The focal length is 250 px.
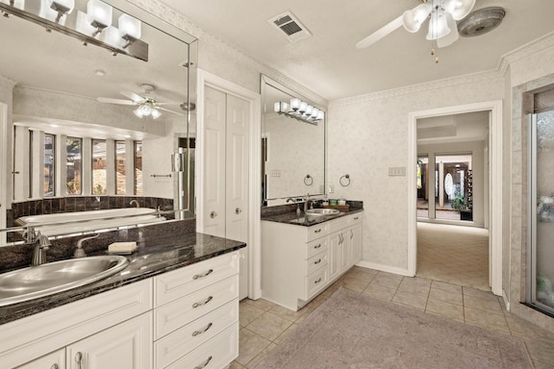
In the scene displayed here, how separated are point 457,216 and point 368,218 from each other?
6458mm

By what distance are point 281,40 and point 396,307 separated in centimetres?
273

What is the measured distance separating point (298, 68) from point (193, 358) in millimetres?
2717

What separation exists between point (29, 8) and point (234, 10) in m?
1.14

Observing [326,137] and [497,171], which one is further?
[326,137]

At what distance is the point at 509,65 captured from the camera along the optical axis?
2.42m

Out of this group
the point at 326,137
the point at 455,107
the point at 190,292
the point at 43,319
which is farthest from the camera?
the point at 326,137

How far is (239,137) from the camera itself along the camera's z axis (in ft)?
8.33

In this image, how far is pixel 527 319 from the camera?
7.29ft

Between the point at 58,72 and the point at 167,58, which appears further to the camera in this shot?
the point at 167,58

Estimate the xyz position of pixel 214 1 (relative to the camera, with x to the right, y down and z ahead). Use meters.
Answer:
(-0.43, -1.27, 1.73)

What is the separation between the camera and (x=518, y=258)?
7.53ft

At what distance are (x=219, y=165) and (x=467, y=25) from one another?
2306 mm

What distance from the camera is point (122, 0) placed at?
1622mm

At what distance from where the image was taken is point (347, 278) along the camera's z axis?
10.6 feet

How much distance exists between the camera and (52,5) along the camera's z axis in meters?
1.36

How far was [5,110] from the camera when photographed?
1282 mm

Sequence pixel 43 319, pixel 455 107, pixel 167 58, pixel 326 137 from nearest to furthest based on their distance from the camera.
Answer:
pixel 43 319 < pixel 167 58 < pixel 455 107 < pixel 326 137

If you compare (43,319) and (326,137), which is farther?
(326,137)

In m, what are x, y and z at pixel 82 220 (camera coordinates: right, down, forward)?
(-1.13, 0.21, 1.52)

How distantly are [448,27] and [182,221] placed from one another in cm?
227

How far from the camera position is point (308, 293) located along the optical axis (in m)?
2.44

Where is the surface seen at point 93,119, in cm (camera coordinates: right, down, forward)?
(-112, -40, 158)
